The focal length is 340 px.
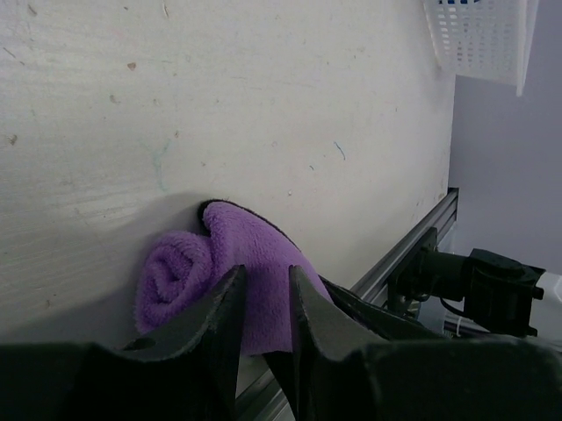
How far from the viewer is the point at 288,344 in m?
0.162

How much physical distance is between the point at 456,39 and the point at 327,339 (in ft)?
1.540

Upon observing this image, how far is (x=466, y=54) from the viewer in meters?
0.433

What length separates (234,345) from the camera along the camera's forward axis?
11.9 cm

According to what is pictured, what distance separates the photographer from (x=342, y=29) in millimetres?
256

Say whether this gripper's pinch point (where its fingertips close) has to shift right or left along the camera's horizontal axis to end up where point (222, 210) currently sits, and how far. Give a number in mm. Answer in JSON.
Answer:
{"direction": "left", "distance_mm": 22}

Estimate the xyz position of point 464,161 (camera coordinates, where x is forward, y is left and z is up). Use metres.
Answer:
(0.680, -0.356, 0.103)

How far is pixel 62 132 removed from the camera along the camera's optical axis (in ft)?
0.376

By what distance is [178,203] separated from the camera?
0.514 ft

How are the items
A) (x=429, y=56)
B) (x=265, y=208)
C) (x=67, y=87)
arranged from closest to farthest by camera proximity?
(x=67, y=87)
(x=265, y=208)
(x=429, y=56)

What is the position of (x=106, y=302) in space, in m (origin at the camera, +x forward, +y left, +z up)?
(0.134, 0.071, -0.035)

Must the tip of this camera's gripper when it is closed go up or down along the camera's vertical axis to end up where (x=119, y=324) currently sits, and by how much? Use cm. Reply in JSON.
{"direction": "down", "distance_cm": 2.2}

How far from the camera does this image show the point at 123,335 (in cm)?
14.2

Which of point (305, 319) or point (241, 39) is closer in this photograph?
point (305, 319)

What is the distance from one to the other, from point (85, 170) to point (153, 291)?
5.5 centimetres

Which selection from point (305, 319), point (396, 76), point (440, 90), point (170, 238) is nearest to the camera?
point (305, 319)

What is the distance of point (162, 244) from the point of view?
0.146m

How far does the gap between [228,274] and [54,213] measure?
0.064m

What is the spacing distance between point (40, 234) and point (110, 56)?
0.222ft

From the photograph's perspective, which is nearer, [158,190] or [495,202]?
[158,190]

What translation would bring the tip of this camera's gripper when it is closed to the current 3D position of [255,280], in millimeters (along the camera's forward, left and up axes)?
(8, 6, -6)

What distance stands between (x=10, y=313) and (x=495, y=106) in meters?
0.734

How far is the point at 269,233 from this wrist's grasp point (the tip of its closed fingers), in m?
0.023

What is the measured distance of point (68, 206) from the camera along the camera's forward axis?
119 millimetres

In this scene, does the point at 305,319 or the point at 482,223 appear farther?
the point at 482,223

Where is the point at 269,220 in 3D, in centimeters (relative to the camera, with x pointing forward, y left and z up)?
(21.3, 1.1, -0.4)

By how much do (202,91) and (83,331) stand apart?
0.370ft
